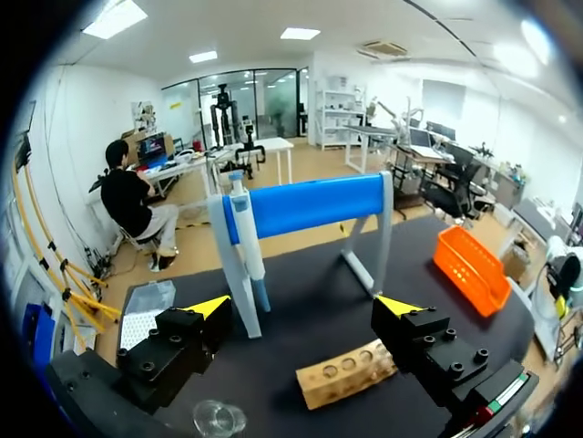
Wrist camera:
the pipette at pixel (247,237) distance from viewpoint (m) ... 0.236
closer: point (372,339) or the blue-barred stand at pixel (310,203) ... blue-barred stand at pixel (310,203)
distance from camera to point (444,223) (m) ... 0.650
point (332,232) vs point (307,249) depth delta (m) ... 1.286
distance camera to point (300,140) (m) ... 5.066
measured depth of point (269,122) (m) ... 4.972
